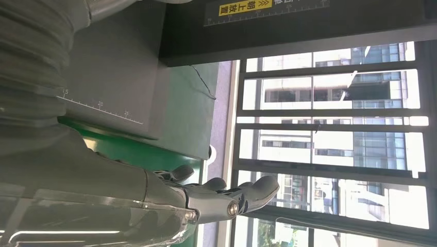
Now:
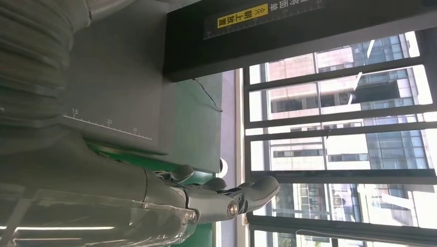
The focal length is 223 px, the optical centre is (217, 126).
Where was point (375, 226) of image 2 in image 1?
[351, 219]
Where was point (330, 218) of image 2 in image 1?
[309, 209]
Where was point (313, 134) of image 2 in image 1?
[303, 127]
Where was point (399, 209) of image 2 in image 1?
[374, 204]
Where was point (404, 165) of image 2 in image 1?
[384, 164]
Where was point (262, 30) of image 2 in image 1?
[264, 23]
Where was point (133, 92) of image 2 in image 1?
[126, 75]
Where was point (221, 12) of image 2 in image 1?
[223, 0]
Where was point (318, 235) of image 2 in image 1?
[296, 224]
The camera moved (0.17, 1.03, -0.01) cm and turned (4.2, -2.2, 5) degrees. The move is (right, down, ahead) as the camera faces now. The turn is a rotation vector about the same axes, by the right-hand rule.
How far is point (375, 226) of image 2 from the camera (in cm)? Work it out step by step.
Same point in image 1: (351, 219)
Lens distortion: small
Without the rotation = (351, 219) rotated by (-4.2, 2.2, -5) degrees = (376, 228)
Shift in y = 228 − 226 = 2 px, too small to triangulate
Estimated depth ≈ 130.0 cm
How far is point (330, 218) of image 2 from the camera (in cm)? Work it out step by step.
Same point in image 1: (309, 209)
Lens distortion: small
Without the rotation = (309, 209) rotated by (-4.2, 2.2, -5) degrees = (330, 221)
Shift in y = 221 − 218 = 3 px, too small to triangulate
Estimated depth ≈ 141.3 cm
